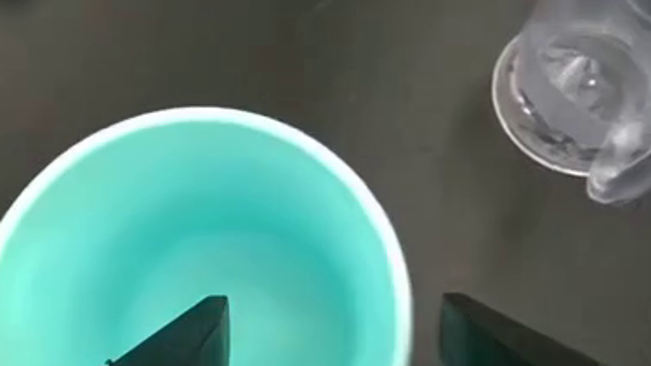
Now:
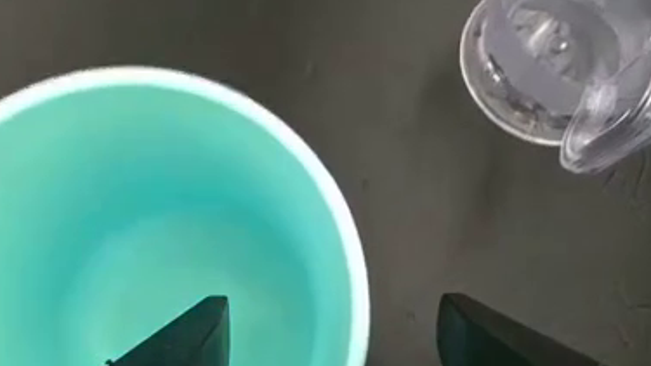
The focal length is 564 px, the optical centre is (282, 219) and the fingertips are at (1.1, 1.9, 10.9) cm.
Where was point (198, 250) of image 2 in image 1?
[245, 266]
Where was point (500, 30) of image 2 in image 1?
[531, 67]
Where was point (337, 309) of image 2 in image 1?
[383, 326]
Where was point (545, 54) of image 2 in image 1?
[575, 90]
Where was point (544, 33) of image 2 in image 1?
[574, 69]
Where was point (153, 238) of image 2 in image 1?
[205, 254]
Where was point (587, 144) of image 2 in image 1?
[613, 177]
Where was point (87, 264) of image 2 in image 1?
[151, 278]
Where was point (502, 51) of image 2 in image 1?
[532, 87]
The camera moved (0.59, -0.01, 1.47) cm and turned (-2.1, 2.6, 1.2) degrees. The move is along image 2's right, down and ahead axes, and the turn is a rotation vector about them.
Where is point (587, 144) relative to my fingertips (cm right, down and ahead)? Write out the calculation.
Same point in image 1: (613, 177)
Lens distortion: small
Without the rotation = (613, 177) rotated by (2.1, -2.6, -1.2) degrees = (579, 151)
Shift in x = 579 - 587 = -8 px, too small to triangulate
Estimated depth ≈ 15.5 cm
Right of the camera = (x - centre x) * depth / focal length = (587 - 282) * 15.5 / 564 = 8.4 cm
Down from the camera = (y - centre y) * depth / focal length = (144 - 219) * 15.5 / 564 = -2.1 cm
From the fingertips = (right, down, depth) - fingertips = (8.4, -2.1, 15.5) - (1.1, 1.9, 10.9) = (7.3, -4.0, 4.6) cm
Between the fingers? no
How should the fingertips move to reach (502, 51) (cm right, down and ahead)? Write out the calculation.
Same point in image 1: (532, 87)
Lens distortion: small
Without the rotation = (532, 87) rotated by (2.1, -2.6, -1.2) degrees = (501, 63)
Shift in y = 63 - 51 = 12 px
Pixels from centre = 63 - 219 = -156 px
Depth = (focal length * move down - pixels from centre * move ahead) / shift = (564 * (-0.01) - (-156) * 1.47) / 12 = (-5.64 - (-229.32)) / 12 = 223.68 / 12 = 18.6 cm
Right of the camera = (x - centre x) * depth / focal length = (502 - 282) * 18.6 / 564 = 7.3 cm
Down from the camera = (y - centre y) * depth / focal length = (51 - 219) * 18.6 / 564 = -5.5 cm
From the fingertips = (right, down, depth) - fingertips = (7.3, -5.5, 18.6) - (1.1, 1.9, 10.9) = (6.2, -7.4, 7.7) cm
Between the fingers? no
